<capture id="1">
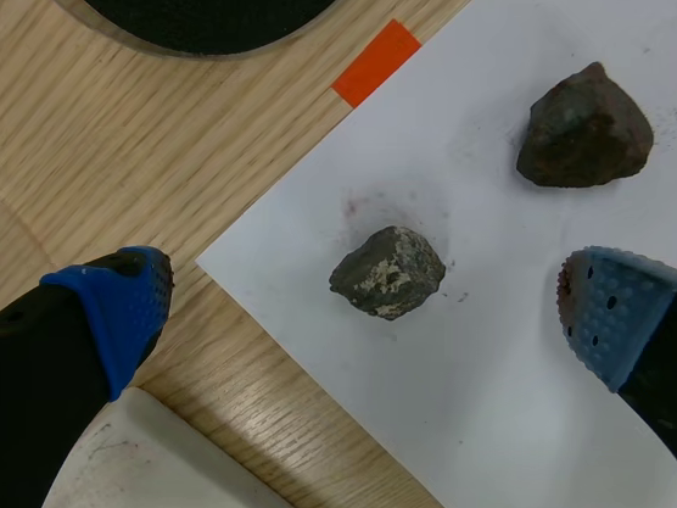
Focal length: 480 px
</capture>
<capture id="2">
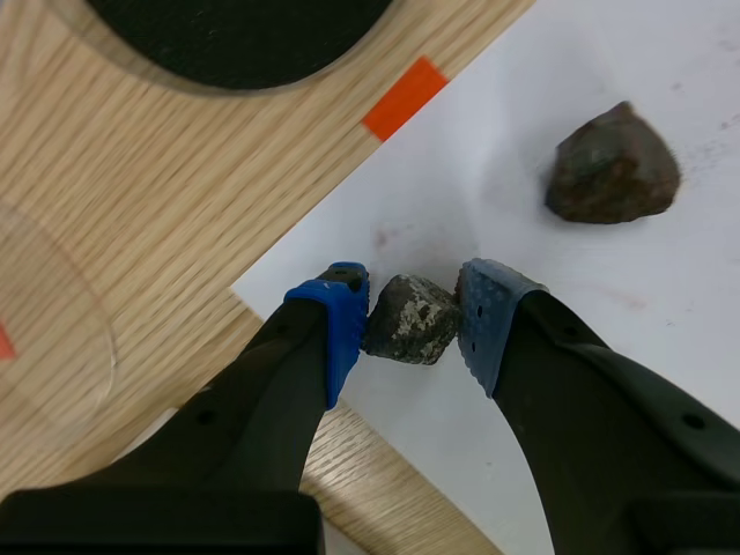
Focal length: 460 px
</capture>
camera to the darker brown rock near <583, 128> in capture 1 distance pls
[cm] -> 9.3
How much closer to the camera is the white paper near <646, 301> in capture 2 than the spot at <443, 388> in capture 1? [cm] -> 2.2
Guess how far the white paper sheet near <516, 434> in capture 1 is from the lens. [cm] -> 14.3
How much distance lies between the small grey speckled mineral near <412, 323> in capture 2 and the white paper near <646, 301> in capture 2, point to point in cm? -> 6.2
